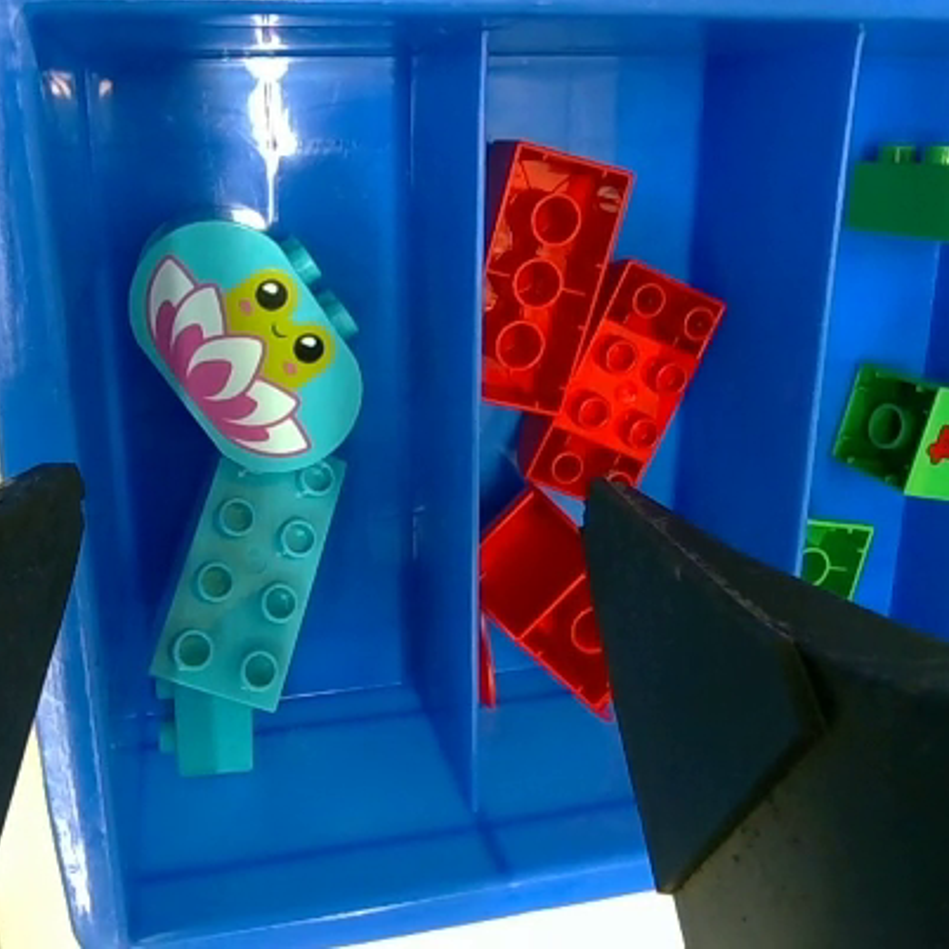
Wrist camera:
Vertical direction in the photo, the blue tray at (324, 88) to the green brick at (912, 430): down.
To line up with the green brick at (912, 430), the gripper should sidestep right.
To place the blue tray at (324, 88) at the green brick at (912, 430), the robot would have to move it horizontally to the right in the image.
